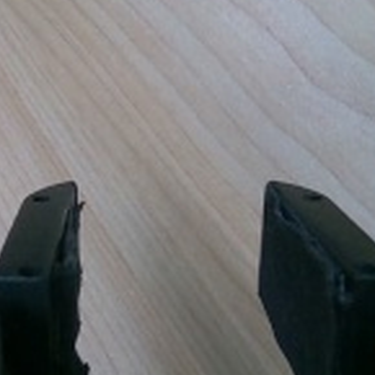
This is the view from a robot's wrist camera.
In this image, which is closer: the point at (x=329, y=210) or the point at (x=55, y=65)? The point at (x=329, y=210) is closer.
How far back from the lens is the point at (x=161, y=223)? About 150 mm from the camera.
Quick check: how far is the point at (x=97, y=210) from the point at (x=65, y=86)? It's about 39 mm.
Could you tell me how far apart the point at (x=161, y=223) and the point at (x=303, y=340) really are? 70 mm or so.
